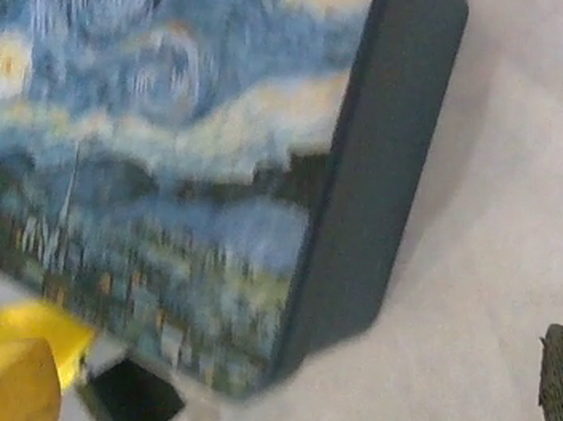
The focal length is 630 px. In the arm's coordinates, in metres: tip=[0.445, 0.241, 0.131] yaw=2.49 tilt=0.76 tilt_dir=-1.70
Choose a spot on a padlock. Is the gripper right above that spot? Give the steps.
Padlock: at (134, 405)
Going straight down, the gripper lands at: (461, 308)
Error right in the picture ≈ -0.100 m
Error up in the picture ≈ -0.031 m
Picture right, in the arm's axes = (cos(yaw), sin(yaw)) = (cos(2.49), sin(2.49)) = (-0.795, 0.606)
Picture up, in the arm's axes = (-sin(yaw), cos(yaw)) = (-0.606, -0.795)
Move = error right × picture right + error up × picture up = -0.100 × (-0.795, 0.606) + (-0.031) × (-0.606, -0.795) = (0.098, -0.036) m
Target = tip + move = (0.445, 0.241) + (0.098, -0.036) = (0.543, 0.205) m
Length of the move = √(0.098² + (-0.036)²) = 0.104 m
Lined up (within 0.02 m)? 0.104 ≥ 0.02, so no
